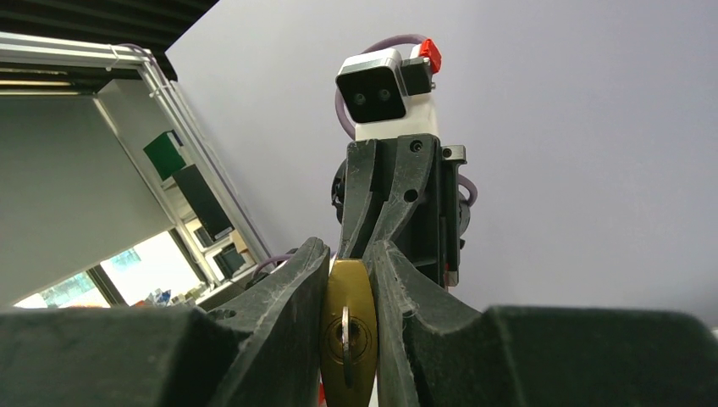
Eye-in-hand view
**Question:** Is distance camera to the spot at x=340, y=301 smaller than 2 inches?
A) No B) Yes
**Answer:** A) No

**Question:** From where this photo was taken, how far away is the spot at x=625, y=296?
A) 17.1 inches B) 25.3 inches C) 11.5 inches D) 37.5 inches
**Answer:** B) 25.3 inches

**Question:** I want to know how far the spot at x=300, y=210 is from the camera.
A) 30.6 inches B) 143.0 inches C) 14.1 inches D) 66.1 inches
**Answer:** A) 30.6 inches

